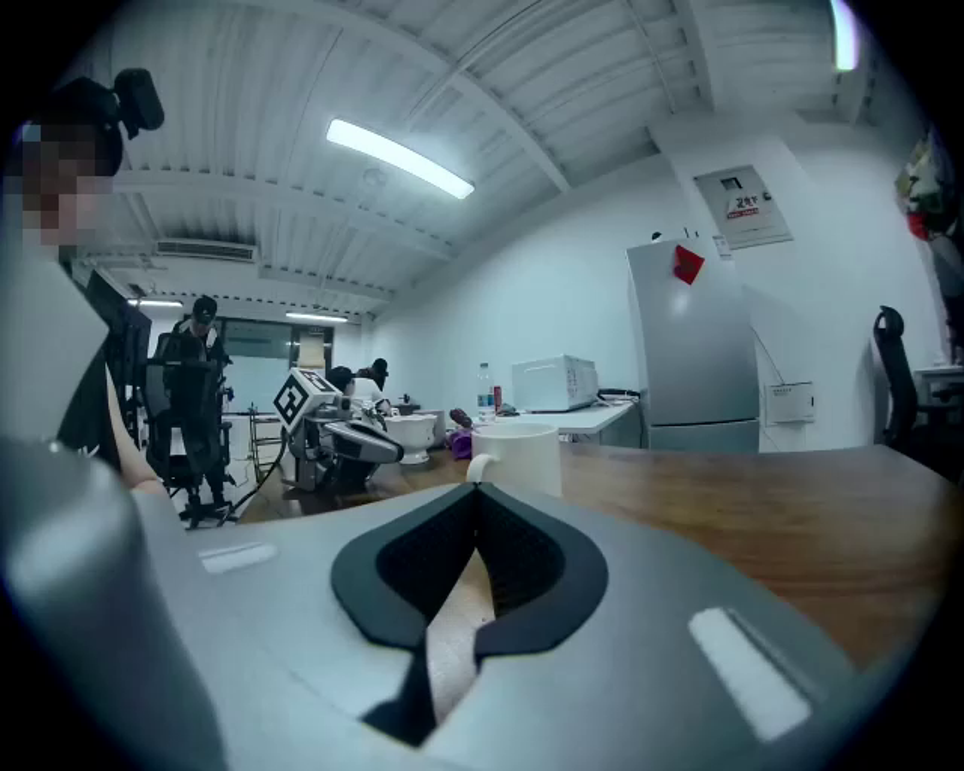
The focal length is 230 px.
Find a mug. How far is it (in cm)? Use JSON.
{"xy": [509, 454], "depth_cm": 16.3}
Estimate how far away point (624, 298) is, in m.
1.435
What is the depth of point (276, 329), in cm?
347.7
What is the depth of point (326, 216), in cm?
179.0
